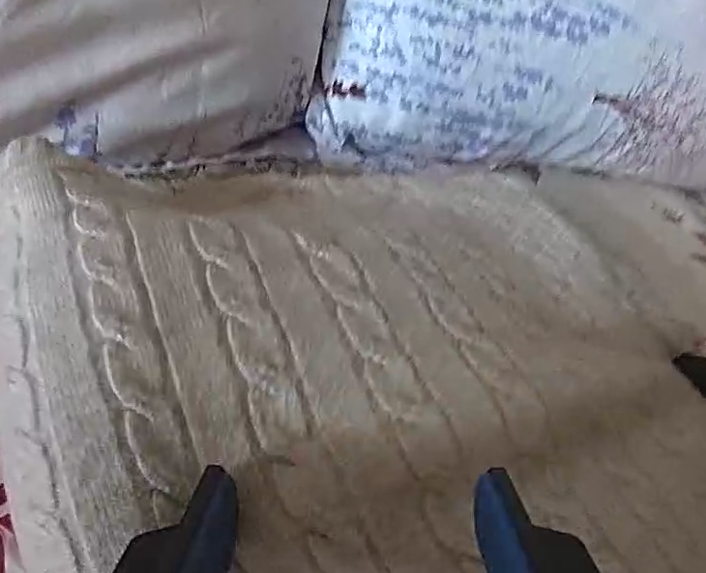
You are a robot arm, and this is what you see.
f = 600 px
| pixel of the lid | Not in this picture |
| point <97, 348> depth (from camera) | 12.3 centimetres |
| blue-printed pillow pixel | <536, 0> |
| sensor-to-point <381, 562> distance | 11.2 centimetres |
